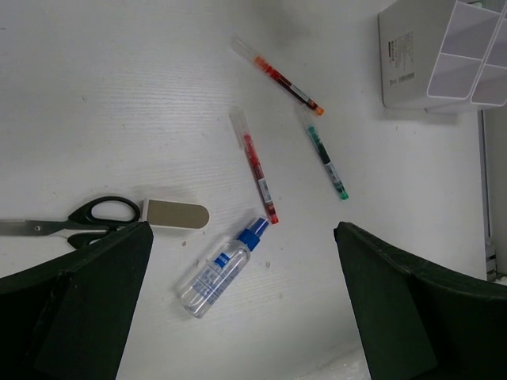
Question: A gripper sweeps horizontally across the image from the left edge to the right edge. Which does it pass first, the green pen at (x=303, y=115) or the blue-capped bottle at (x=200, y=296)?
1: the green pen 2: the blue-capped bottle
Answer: 2

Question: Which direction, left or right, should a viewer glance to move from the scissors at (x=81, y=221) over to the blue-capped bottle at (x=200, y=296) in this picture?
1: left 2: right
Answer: 2

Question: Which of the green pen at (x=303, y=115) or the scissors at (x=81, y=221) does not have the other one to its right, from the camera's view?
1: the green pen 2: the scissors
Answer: 1

